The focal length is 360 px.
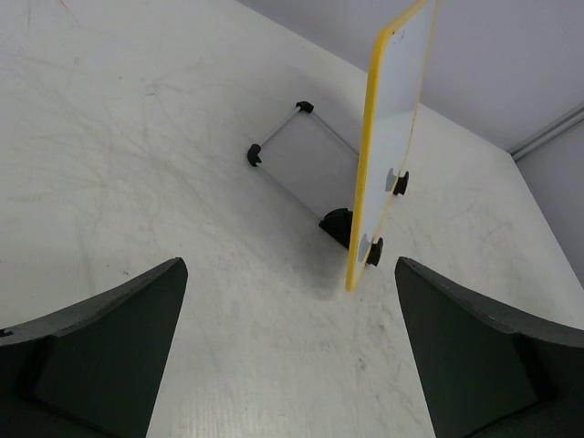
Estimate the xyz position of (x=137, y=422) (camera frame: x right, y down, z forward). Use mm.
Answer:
(-46, 58, 104)

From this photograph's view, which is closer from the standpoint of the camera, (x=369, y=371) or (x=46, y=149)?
(x=46, y=149)

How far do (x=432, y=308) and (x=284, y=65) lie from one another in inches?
18.23

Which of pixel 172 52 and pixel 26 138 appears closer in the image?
pixel 26 138

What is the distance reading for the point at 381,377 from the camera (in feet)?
1.054

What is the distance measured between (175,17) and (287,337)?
384mm

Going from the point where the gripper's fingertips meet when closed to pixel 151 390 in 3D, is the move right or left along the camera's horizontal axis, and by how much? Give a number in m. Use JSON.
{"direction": "left", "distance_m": 0.044}

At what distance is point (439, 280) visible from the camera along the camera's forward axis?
11.5cm

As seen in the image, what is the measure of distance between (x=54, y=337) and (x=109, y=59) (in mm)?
341

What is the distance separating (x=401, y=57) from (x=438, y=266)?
0.289m

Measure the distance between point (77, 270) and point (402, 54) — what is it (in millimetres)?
268

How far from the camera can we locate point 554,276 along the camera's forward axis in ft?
2.159

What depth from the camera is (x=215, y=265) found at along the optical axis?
0.939ft

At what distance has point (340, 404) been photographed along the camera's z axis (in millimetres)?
285

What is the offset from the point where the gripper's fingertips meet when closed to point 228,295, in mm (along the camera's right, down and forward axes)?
(-50, 38, 130)

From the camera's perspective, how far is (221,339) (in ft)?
0.847

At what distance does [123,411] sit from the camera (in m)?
0.096

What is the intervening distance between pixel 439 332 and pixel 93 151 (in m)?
0.279

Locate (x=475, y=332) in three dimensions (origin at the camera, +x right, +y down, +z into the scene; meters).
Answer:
(0.043, 0.026, 0.085)

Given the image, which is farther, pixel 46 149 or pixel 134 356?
pixel 46 149

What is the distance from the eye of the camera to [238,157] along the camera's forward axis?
36.0 cm

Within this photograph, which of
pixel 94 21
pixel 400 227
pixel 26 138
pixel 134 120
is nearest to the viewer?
pixel 26 138

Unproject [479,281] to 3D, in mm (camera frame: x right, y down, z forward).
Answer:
(260, 80, 500)

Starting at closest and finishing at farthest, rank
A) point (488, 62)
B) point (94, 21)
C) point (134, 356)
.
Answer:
point (134, 356), point (94, 21), point (488, 62)

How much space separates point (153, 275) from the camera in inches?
4.75

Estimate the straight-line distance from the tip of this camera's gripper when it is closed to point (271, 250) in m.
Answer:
0.176

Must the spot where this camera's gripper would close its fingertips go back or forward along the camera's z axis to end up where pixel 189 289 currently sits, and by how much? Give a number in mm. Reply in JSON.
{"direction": "forward", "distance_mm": 114}
